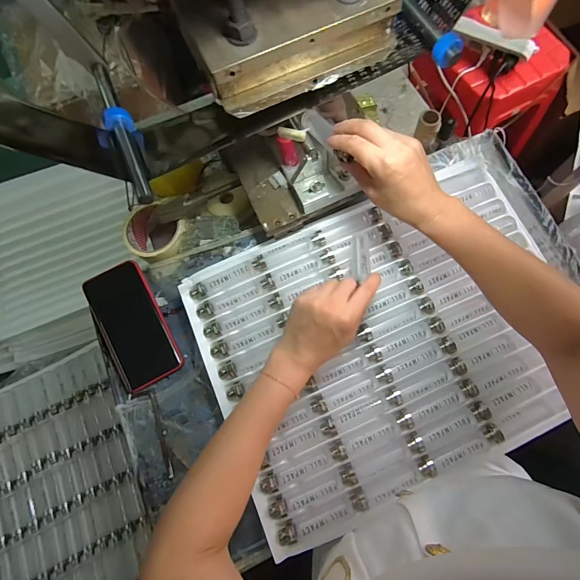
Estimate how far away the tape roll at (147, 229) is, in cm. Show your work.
Edge pixels: (159, 200), (159, 261)
Real size parallel to the image plane: about 9.6 cm
Size in the image = 261 - 200 = 61 px
Focal length: about 310 px
Depth = focal length * real size / size in the image = 310 * 9.6 / 61 = 48.8 cm
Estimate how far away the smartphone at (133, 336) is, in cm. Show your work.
Edge pixels: (105, 271), (157, 382)
Real size parallel to the image plane: about 16.2 cm
Size in the image = sqrt((157 - 105)^2 + (382 - 271)^2) = 123 px
Depth = focal length * real size / size in the image = 310 * 16.2 / 123 = 40.8 cm
